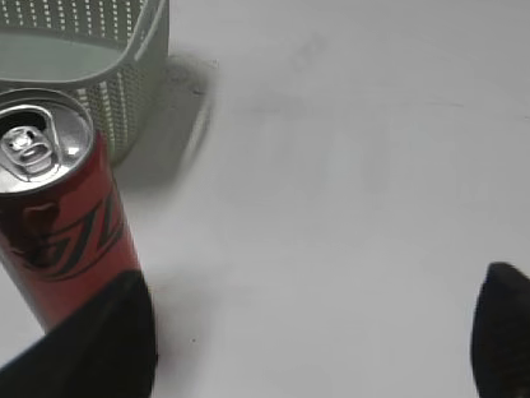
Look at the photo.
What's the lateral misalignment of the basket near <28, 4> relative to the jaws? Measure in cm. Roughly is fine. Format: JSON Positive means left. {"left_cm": 20}
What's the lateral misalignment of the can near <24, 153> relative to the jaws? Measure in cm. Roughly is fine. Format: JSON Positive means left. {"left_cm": 10}
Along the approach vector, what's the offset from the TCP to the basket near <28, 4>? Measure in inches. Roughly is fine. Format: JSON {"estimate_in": 15}
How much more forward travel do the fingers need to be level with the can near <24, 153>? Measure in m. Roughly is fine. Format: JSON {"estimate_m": 0.10}
